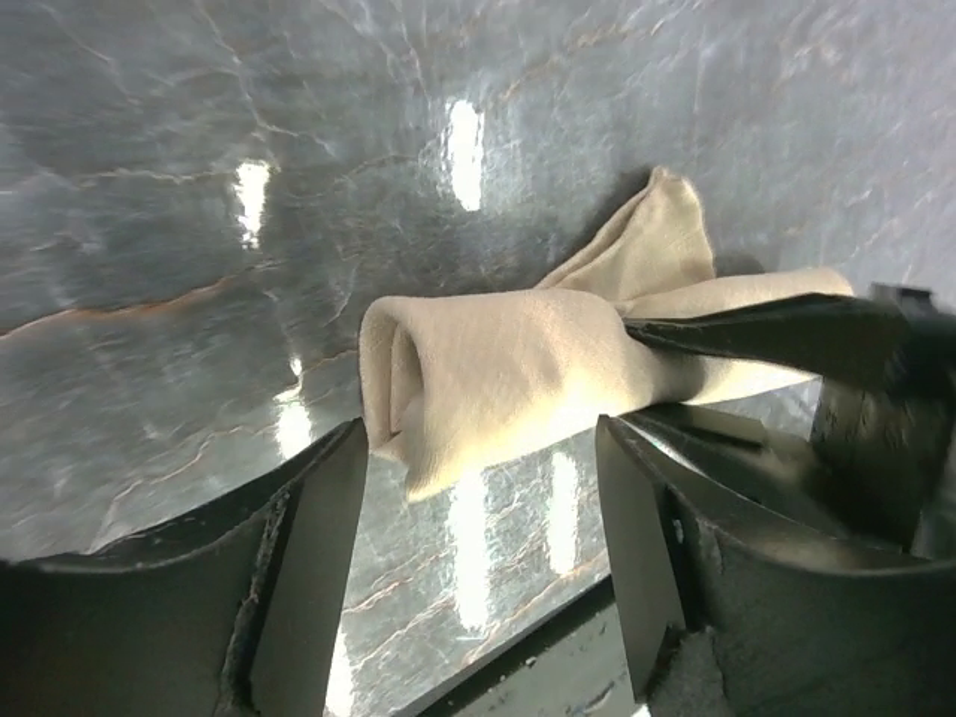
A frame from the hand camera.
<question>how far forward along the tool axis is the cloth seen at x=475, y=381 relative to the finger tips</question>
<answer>13 millimeters</answer>
